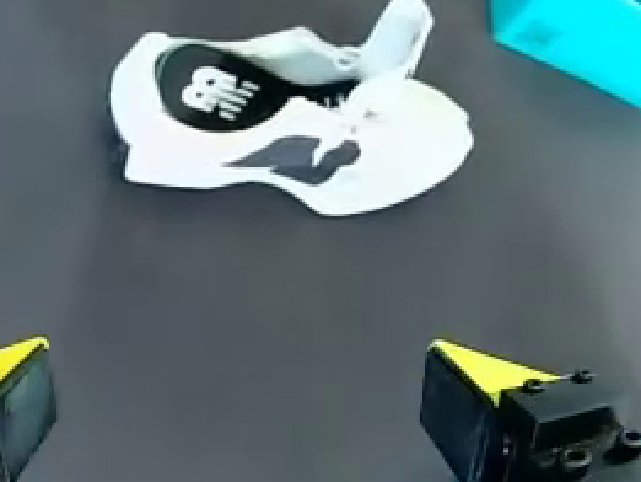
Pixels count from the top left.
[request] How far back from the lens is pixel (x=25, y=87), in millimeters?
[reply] 364
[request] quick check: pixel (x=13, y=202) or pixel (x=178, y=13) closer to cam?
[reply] pixel (x=13, y=202)
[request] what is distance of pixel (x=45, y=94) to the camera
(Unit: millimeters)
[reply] 368
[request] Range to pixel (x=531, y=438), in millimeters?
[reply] 73
